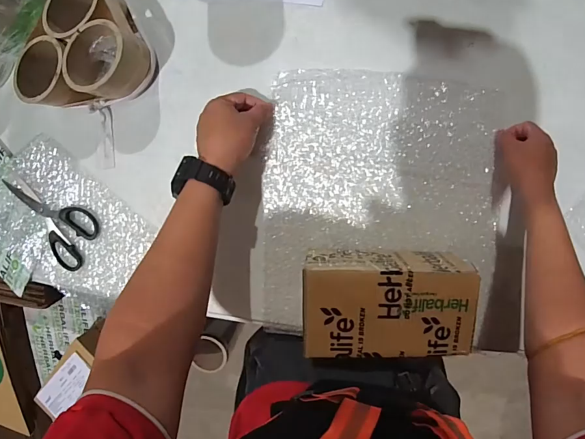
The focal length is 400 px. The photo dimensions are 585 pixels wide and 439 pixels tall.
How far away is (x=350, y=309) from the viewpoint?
411 mm

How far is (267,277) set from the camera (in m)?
0.525

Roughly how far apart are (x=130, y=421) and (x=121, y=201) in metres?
0.357

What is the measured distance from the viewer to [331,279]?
0.409 m

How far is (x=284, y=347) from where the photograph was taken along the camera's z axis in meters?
0.571

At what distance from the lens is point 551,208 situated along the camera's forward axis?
1.203 feet

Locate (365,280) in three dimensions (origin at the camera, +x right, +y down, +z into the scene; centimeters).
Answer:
(7.5, 6.3, 40.6)

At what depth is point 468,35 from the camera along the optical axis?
0.466 meters

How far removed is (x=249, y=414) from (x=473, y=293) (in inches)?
12.29

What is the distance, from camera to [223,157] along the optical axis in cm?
40.6

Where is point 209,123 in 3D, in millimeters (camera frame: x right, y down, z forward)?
(-92, -107, 427)

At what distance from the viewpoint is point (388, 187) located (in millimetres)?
491

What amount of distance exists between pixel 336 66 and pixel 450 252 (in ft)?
0.936

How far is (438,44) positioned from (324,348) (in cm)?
41.0

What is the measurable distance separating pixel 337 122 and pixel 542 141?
257mm

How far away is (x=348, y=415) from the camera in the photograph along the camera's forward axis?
0.324m

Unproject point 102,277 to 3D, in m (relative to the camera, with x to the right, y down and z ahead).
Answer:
(-0.286, 0.078, 0.545)
